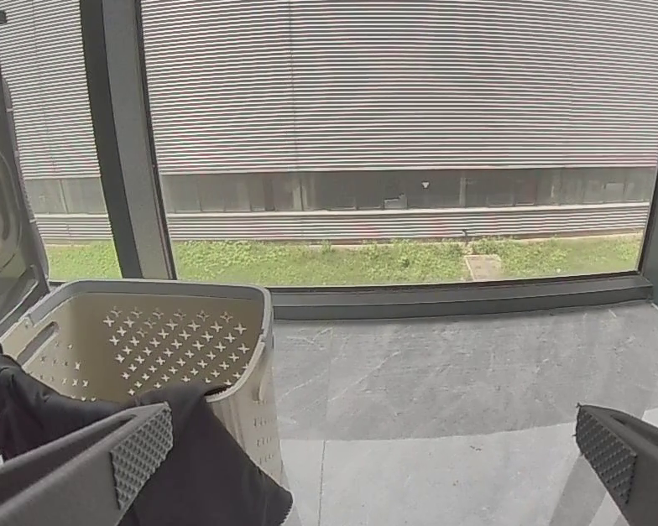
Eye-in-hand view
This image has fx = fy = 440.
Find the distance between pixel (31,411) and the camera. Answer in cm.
47.4 centimetres

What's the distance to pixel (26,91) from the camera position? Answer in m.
1.013 metres

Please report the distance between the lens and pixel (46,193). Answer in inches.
45.4 inches

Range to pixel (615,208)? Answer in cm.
110.7 centimetres

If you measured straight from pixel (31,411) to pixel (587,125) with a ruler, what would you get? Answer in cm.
129.4 centimetres

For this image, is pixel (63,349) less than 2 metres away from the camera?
yes

